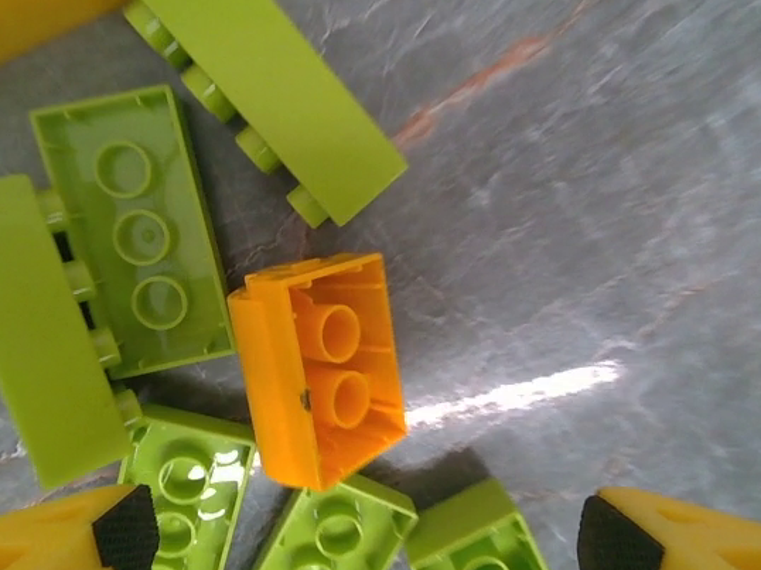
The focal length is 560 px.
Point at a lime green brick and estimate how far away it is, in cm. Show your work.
Location: (256, 68)
Edges: (215, 112), (302, 35)
Apparent size = √((302 - 215)² + (112 - 35)²) = 116 px
Actual size ≈ 2.3 cm
Distance = focal length × actual size / apparent size = 560 × 2.3 / 116 = 11.1 cm
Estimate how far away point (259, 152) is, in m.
0.113
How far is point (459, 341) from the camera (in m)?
0.155
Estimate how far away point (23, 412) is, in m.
0.112
